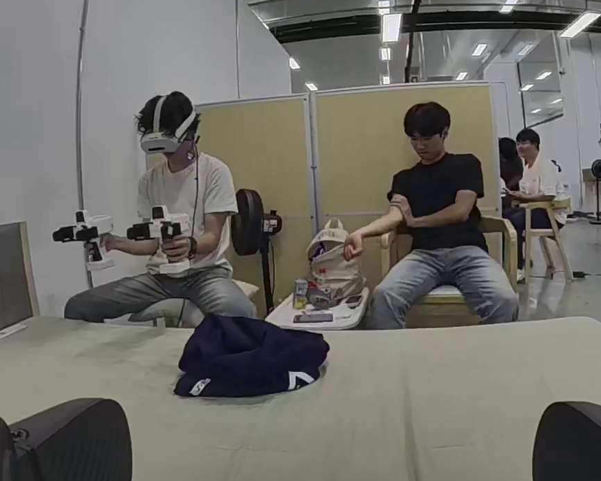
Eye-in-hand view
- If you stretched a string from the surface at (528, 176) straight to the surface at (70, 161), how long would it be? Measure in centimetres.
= 337.9
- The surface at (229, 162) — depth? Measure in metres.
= 2.186
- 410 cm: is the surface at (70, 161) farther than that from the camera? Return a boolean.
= False
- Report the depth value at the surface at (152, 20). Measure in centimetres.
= 229.1
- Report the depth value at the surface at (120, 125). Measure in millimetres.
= 2059
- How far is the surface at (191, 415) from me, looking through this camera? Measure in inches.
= 28.0
